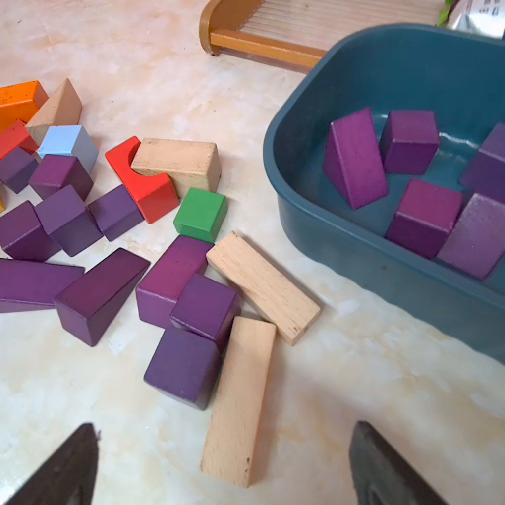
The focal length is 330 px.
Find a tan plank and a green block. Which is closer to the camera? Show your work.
Tan plank: at (239, 396), depth ~ 17.3 cm
Green block: at (203, 208), depth ~ 23.5 cm
Depths: 17.3 < 23.5
Closer: tan plank
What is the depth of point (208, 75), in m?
0.34
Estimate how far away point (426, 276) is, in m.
0.14
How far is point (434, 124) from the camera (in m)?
0.22
